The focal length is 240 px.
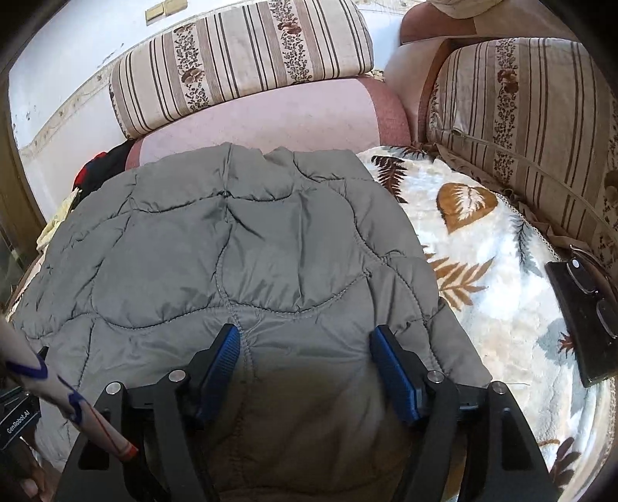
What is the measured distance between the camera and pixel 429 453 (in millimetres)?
39

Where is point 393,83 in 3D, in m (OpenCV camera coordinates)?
(0.267, -0.563, 0.528)

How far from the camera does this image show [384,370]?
0.298 feet

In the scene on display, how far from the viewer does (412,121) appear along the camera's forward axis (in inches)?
19.39

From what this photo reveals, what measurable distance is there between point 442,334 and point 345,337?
53mm

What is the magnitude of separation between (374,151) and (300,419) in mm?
544

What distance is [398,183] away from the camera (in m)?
0.349

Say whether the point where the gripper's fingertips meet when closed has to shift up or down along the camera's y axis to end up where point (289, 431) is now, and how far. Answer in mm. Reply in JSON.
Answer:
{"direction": "down", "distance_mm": 34}

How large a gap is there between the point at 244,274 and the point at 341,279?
5.3 cm

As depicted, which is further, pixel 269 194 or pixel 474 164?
pixel 474 164

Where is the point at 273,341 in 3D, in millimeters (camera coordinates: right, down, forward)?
(-15, 36, 109)

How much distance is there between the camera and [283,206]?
0.166m

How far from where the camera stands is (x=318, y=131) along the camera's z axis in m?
0.489

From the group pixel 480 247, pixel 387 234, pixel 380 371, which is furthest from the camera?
pixel 480 247

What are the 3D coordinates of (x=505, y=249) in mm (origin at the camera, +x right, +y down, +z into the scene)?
(236, -21, 208)

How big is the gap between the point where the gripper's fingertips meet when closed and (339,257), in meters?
0.047

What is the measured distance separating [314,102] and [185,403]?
0.601 metres

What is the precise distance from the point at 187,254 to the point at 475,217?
1.108 feet

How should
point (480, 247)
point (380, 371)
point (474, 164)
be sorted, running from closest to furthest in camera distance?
point (380, 371)
point (480, 247)
point (474, 164)

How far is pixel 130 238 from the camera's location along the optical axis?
135 mm

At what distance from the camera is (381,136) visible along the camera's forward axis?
499 millimetres

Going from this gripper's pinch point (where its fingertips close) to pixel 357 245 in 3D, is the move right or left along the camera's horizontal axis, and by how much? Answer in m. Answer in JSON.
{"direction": "right", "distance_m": 0.031}

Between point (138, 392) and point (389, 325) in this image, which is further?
point (389, 325)

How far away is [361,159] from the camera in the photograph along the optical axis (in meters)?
0.464

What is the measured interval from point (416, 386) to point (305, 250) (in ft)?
0.313

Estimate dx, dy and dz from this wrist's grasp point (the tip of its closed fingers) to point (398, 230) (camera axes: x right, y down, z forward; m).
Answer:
(0.060, -0.061, 0.018)

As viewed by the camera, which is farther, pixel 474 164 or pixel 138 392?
pixel 474 164
